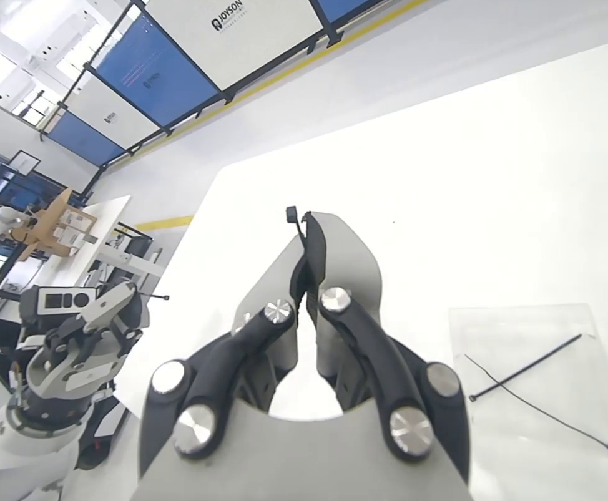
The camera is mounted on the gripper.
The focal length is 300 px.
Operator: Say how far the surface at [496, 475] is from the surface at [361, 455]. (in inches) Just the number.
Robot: 10
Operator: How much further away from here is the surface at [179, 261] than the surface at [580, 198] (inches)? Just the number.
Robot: 16
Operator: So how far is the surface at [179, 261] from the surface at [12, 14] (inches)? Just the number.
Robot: 226
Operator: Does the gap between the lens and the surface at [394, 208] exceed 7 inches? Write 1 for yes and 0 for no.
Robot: 1
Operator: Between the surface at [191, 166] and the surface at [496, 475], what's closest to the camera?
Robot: surface at [496, 475]
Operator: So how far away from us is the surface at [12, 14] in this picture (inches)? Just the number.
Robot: 146
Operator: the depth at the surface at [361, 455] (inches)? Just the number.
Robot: 2
